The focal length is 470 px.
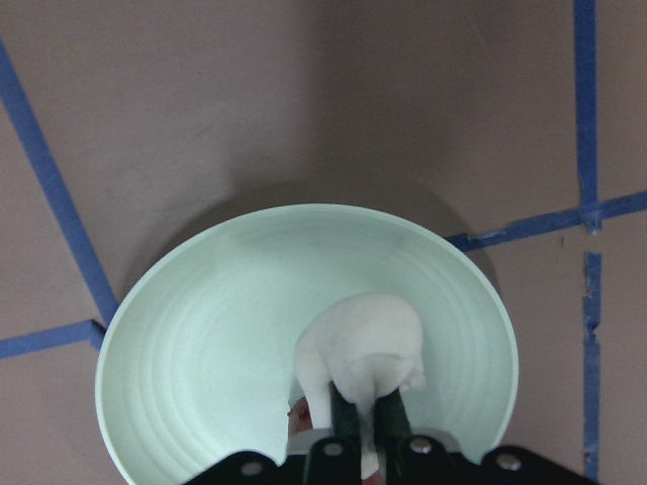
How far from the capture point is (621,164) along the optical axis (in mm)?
225

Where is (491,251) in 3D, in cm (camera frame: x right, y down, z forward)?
(8.2, 0.3, 23.3)

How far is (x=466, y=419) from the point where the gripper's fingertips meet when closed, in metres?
0.11

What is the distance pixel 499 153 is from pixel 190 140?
13.9cm

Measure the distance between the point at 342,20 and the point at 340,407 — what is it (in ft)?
0.49

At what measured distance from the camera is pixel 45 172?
0.20m

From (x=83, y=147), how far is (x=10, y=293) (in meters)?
0.08

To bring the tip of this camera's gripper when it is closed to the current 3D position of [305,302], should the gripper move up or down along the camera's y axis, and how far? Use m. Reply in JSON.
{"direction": "up", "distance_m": 0.029}

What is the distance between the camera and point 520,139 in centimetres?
21.6

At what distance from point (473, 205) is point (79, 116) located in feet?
0.58

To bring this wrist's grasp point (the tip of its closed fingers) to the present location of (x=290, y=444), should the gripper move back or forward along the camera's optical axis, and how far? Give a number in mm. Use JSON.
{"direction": "back", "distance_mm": 36}

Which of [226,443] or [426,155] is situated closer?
[426,155]

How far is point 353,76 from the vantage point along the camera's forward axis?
0.20 meters

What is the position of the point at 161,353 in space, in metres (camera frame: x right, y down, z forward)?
(-0.079, 0.052, 0.224)

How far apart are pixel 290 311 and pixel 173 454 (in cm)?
9.8

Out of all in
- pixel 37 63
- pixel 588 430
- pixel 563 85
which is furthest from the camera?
pixel 588 430

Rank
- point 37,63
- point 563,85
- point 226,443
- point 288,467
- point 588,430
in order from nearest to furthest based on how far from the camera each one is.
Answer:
point 288,467 < point 37,63 < point 563,85 < point 226,443 < point 588,430

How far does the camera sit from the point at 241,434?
25.0cm

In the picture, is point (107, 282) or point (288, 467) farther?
point (107, 282)

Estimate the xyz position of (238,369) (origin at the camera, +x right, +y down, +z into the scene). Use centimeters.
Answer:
(-4.4, 6.3, 23.6)

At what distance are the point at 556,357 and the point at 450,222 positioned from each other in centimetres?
10.5

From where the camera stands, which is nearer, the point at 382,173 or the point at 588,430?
the point at 382,173

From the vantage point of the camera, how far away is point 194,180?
206 millimetres

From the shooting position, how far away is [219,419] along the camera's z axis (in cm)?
24.5

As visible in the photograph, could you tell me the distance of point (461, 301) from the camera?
224mm

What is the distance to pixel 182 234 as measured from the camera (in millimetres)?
213

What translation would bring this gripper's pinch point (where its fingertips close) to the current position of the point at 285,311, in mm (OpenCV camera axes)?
(-32, -25, 68)
